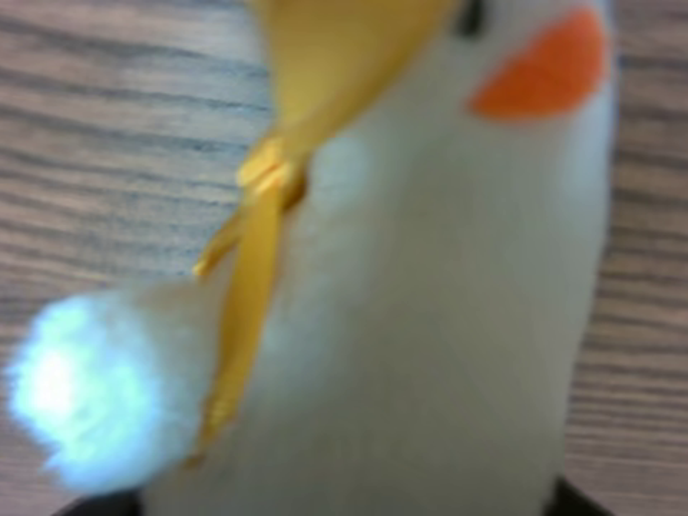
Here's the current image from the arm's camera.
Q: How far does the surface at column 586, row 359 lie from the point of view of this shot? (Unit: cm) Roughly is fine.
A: 12
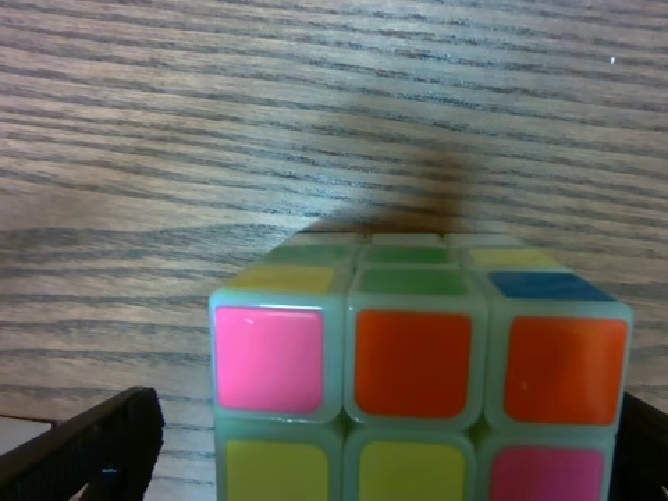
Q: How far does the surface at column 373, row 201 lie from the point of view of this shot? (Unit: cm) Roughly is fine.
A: 11
